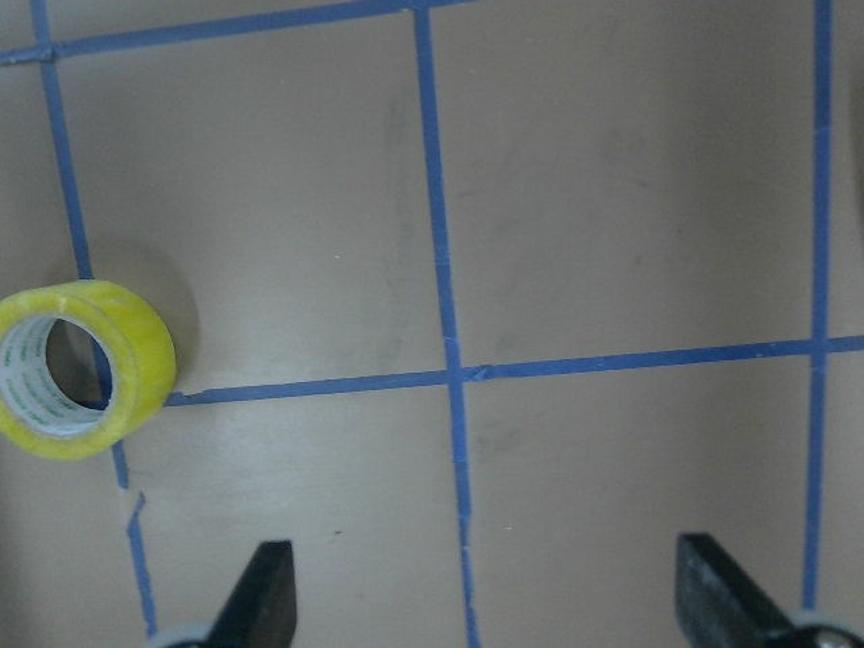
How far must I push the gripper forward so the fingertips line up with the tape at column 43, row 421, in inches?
9.8in forward.
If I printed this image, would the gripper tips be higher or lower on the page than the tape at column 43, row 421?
The gripper tips are lower in the image.
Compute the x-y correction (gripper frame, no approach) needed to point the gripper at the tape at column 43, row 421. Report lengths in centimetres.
It's 27.0cm to the left and 2.9cm down.
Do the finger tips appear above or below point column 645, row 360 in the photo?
In the photo, the finger tips are below point column 645, row 360.
